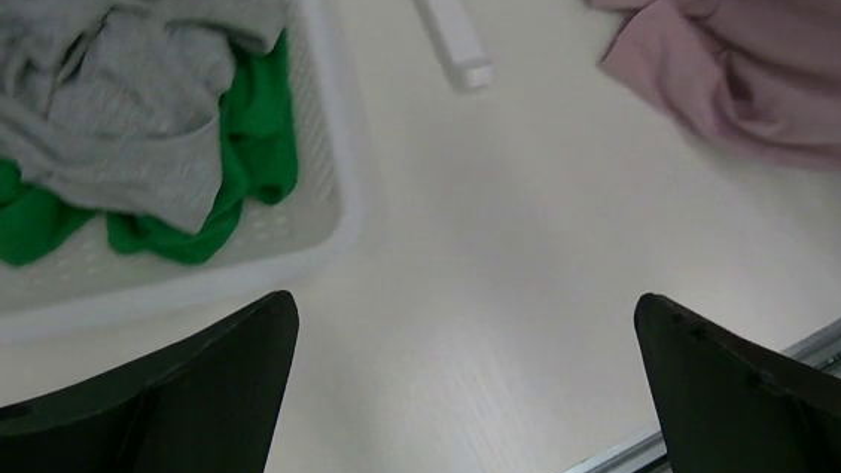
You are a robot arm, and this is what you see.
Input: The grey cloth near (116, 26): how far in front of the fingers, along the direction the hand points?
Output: 191 millimeters
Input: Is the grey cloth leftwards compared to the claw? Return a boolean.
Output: True
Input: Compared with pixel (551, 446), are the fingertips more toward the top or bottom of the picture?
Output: Top
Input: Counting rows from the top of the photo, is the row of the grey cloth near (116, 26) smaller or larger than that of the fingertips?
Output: Smaller
